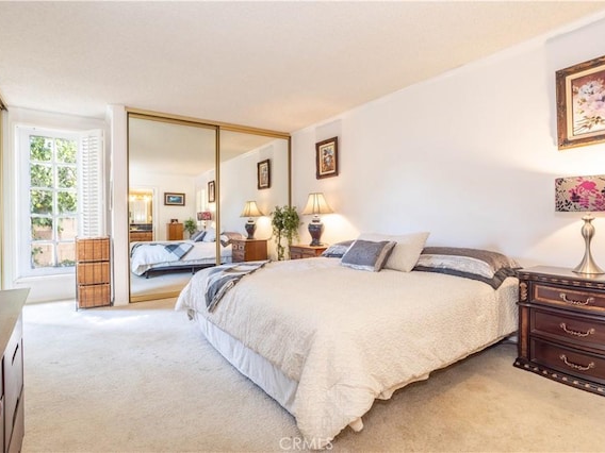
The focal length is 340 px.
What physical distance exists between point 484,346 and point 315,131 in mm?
3653

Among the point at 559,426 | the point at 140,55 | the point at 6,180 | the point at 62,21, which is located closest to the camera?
the point at 559,426

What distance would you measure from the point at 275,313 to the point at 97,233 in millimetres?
3970

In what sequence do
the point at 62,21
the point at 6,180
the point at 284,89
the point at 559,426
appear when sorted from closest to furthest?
the point at 559,426 → the point at 62,21 → the point at 284,89 → the point at 6,180

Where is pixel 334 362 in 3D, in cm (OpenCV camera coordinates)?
(15, 61, 152)

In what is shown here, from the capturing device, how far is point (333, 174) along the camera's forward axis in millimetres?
4638

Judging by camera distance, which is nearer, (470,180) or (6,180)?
(470,180)

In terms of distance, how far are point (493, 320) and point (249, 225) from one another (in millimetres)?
3681

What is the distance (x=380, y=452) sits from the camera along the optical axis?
152cm

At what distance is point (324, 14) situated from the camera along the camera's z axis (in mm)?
2331

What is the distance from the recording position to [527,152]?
2.69 meters

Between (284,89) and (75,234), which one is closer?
(284,89)

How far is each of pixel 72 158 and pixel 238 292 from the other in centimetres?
395

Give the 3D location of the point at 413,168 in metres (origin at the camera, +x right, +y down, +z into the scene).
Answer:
(1.19, -0.62, 3.59)

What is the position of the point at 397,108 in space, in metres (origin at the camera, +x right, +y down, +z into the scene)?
(1.06, -1.31, 3.75)

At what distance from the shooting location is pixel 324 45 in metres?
2.72

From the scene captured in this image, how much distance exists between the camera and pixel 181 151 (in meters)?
4.84

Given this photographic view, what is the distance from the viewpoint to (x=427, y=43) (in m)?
2.69

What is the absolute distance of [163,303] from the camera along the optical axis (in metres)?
4.32

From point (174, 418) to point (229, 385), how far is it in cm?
42

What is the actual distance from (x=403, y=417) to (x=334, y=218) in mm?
3100

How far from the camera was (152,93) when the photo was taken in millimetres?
3806

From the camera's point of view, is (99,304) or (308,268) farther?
(99,304)
